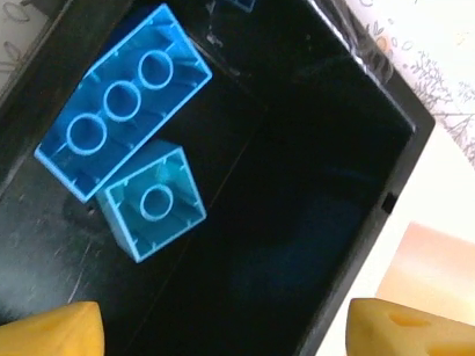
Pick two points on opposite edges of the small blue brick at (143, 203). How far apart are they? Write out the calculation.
Physical span ≈ 3.4 cm
Edges: (110, 225), (191, 173)
Apparent span = sqrt((191 - 110)^2 + (225 - 173)^2) = 96 px
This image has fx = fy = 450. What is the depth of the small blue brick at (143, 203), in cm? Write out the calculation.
Depth = focal length * physical span / apparent span = 450 * 3.4 / 96 = 15.9 cm
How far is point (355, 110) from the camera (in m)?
0.157
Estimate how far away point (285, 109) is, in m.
0.193
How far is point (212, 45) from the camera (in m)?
0.176
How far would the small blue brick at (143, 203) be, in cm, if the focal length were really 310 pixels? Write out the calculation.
Depth = focal length * physical span / apparent span = 310 * 3.4 / 96 = 11.0 cm
